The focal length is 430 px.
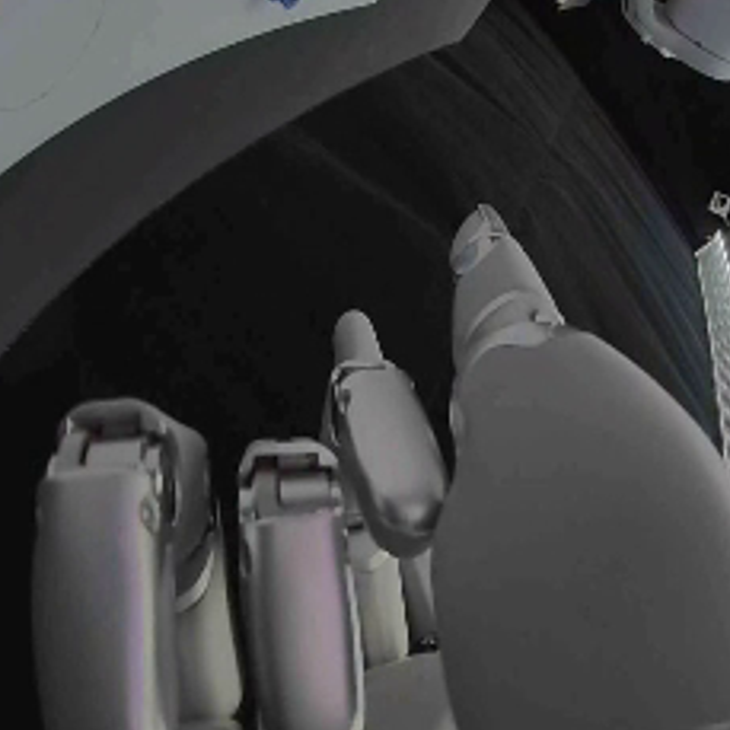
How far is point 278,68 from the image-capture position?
331mm

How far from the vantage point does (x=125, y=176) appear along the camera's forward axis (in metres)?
0.252

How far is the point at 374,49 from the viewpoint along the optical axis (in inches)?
18.19

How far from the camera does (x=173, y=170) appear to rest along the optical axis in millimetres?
300

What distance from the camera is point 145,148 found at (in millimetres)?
252

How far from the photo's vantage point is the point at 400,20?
1.491 feet

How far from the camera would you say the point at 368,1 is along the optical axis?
34.9 centimetres
